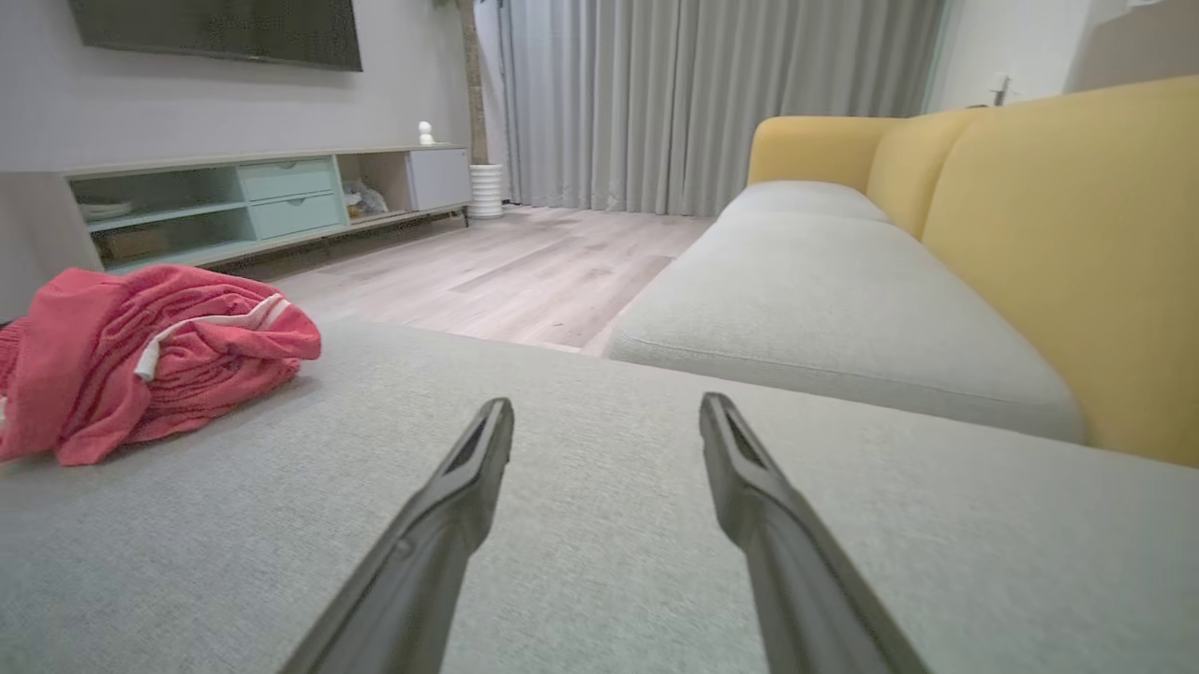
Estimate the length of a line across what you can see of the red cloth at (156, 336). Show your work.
True size ≈ 12.0 cm
Edge pixels: (154, 266), (161, 436)
Apparent size = √((161 - 154)² + (436 - 266)²) = 170 px
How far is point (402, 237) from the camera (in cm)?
277.0
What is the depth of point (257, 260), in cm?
226.2
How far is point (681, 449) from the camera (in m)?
0.307
